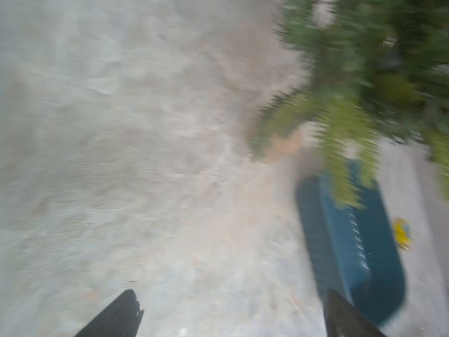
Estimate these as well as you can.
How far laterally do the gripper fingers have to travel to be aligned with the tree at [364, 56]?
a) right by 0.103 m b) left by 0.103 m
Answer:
a
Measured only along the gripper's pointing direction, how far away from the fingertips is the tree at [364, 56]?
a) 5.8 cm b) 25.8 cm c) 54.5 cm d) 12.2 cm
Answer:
d
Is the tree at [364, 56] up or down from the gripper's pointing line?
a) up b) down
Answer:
a
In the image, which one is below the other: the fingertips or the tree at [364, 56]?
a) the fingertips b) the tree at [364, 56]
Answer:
a
